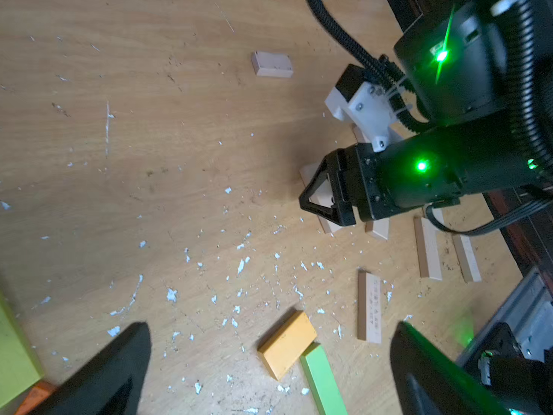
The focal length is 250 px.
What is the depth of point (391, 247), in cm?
38.2
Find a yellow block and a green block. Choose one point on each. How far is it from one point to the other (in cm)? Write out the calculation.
Yellow block: at (279, 353), depth ≈ 25.2 cm
Green block: at (314, 362), depth ≈ 26.7 cm
Difference across the image ≈ 4.2 cm
Depth difference = 26.7 − 25.2 = 1.5 cm
Total distance = √(difference across the image² + depth difference²) = √(4.2² + 1.5²) = 4.5 cm
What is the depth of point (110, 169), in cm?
24.7
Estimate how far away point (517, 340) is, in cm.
43.8
